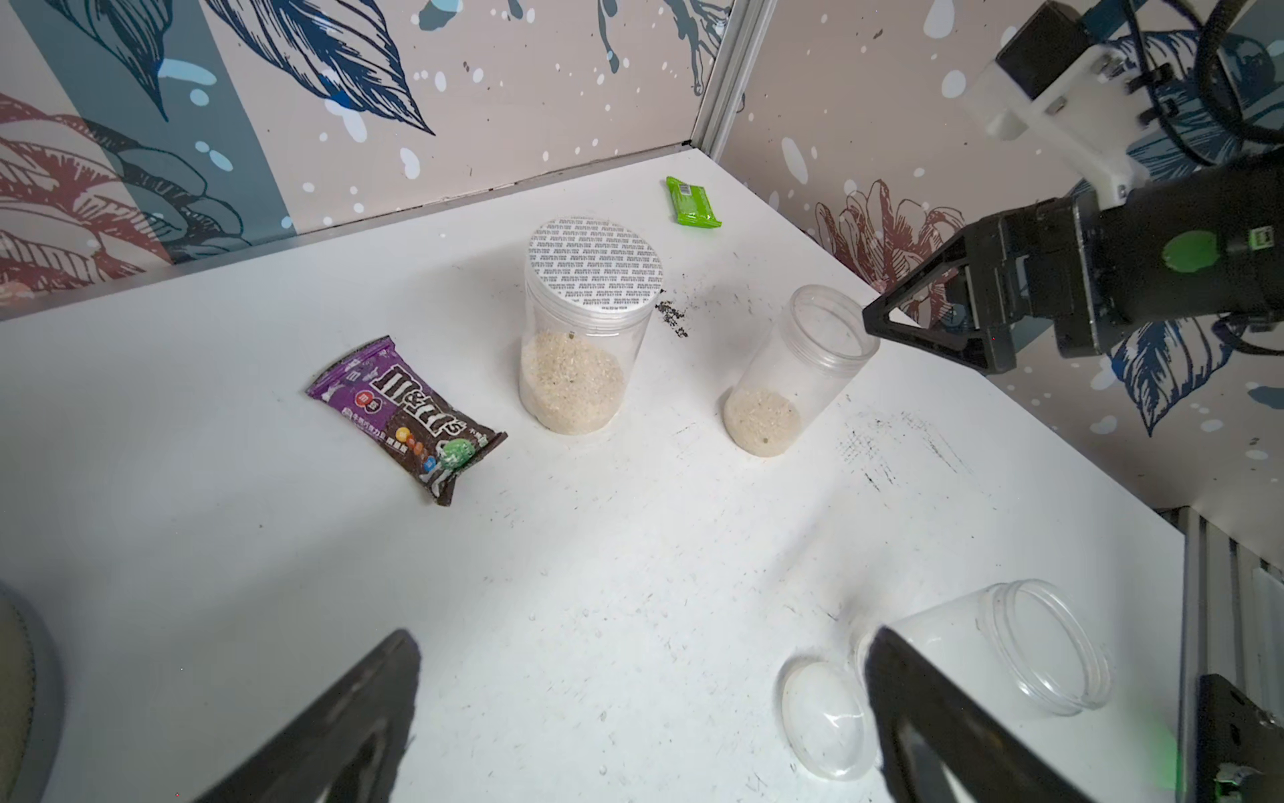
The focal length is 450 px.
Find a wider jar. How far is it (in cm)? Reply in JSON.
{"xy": [595, 272], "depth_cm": 26.4}
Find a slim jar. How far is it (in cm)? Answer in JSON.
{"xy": [818, 346], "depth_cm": 28.3}
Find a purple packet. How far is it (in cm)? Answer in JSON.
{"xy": [368, 386], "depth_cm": 30.2}
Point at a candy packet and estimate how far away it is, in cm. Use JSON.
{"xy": [693, 210], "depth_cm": 54.4}
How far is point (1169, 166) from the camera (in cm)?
39.3
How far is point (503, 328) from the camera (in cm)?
38.3
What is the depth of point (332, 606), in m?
0.244
